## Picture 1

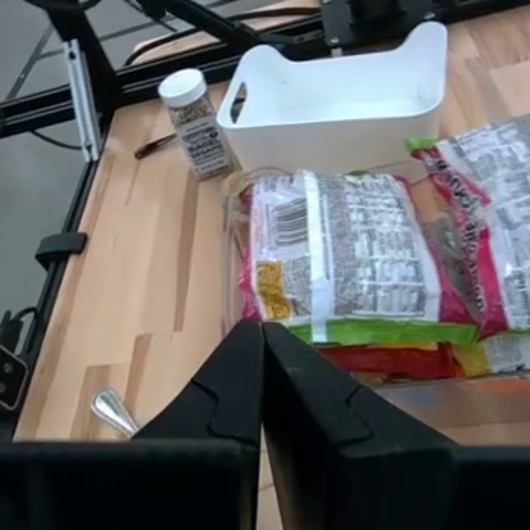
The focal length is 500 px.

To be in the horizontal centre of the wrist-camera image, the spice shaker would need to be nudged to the right.
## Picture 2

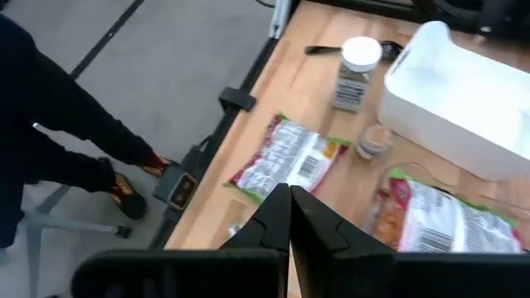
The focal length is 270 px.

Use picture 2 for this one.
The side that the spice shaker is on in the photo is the right.
